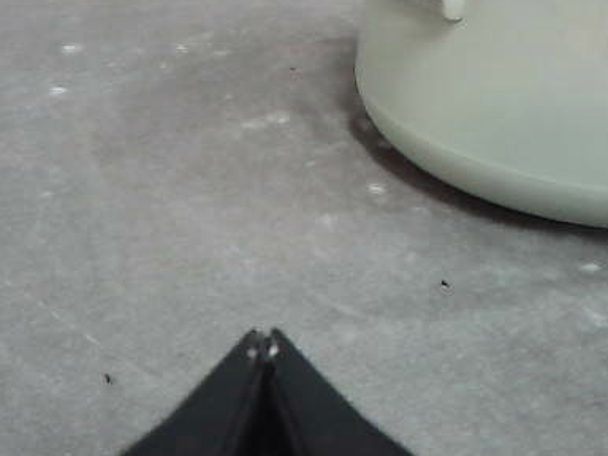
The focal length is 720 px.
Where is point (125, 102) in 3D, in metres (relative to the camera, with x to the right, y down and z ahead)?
(-0.113, -0.080, 0.450)

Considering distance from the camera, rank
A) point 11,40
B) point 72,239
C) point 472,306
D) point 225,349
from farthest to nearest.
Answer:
point 11,40, point 72,239, point 472,306, point 225,349

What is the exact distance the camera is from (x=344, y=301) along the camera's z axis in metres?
0.304

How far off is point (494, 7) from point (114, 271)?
195mm

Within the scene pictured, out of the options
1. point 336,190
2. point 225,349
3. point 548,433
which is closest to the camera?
point 548,433

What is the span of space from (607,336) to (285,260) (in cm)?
13.4

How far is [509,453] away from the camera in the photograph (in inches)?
9.69

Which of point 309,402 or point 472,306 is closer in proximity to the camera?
point 309,402

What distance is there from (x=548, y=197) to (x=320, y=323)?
11.9 centimetres

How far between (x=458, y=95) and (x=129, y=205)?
0.167 metres

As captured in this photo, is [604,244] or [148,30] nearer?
[604,244]

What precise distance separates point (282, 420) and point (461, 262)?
24.0 centimetres

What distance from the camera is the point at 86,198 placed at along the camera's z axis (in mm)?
361

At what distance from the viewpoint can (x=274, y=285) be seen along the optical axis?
31.1 centimetres

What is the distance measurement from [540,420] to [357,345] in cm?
7.0

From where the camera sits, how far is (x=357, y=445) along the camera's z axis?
9.0 cm

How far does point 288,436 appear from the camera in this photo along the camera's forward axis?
0.311 feet

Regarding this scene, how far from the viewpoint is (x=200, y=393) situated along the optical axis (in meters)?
0.104

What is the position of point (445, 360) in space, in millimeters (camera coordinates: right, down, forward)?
(54, 50, 279)

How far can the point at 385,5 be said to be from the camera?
342 millimetres

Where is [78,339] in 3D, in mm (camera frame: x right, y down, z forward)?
(-89, 44, 281)

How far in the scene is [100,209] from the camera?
0.354 metres
